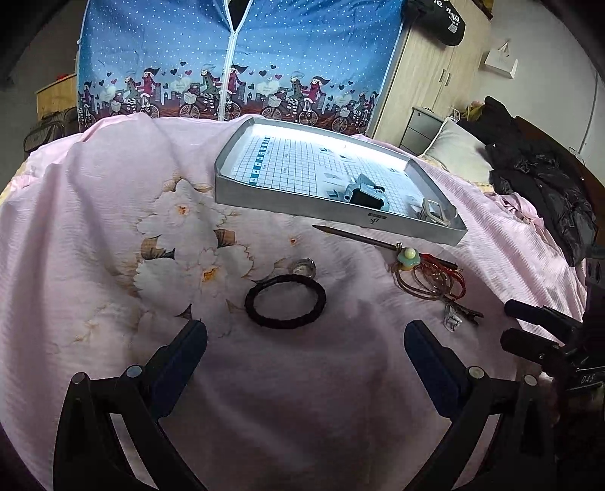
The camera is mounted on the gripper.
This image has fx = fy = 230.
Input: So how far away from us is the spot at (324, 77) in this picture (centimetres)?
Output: 79cm
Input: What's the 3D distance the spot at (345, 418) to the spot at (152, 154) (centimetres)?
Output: 34cm
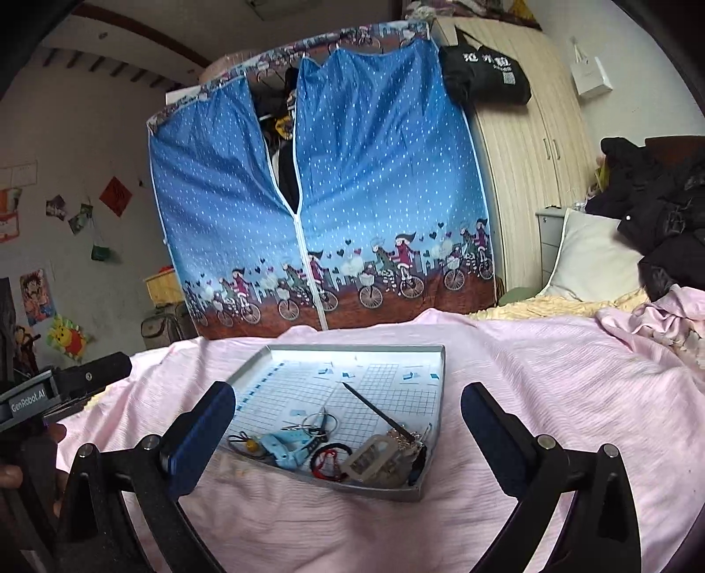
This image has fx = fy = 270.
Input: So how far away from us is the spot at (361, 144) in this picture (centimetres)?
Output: 92cm
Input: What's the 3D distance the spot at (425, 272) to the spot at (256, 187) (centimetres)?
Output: 78cm
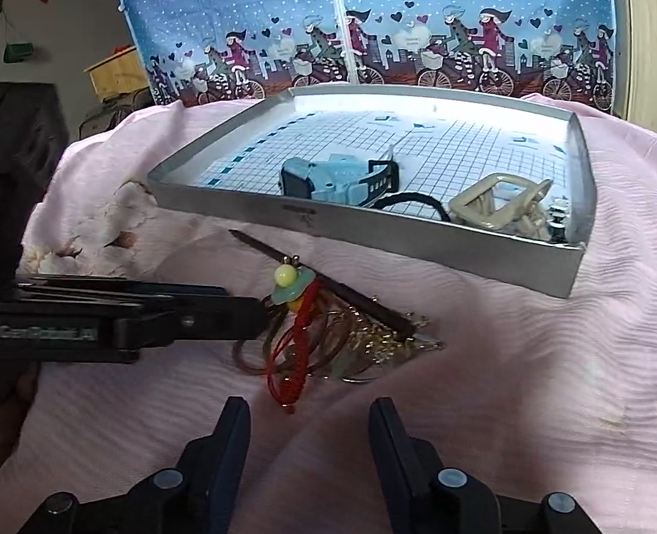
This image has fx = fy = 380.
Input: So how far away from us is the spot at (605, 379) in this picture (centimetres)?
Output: 12cm
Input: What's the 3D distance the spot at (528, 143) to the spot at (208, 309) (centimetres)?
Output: 32cm
